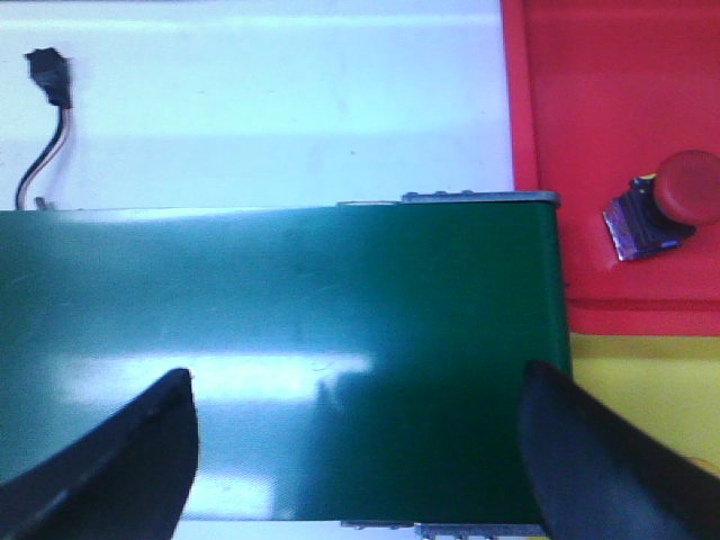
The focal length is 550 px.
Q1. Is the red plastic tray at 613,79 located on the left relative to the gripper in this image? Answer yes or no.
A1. no

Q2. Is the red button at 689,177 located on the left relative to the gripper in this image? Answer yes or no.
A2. no

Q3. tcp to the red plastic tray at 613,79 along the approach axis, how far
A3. roughly 289mm

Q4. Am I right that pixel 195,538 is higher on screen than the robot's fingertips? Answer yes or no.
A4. no

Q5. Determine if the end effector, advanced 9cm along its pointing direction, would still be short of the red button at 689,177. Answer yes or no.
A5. yes

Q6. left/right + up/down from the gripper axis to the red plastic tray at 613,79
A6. 164mm right / 51mm up

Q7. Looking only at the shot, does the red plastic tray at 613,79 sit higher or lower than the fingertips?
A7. higher

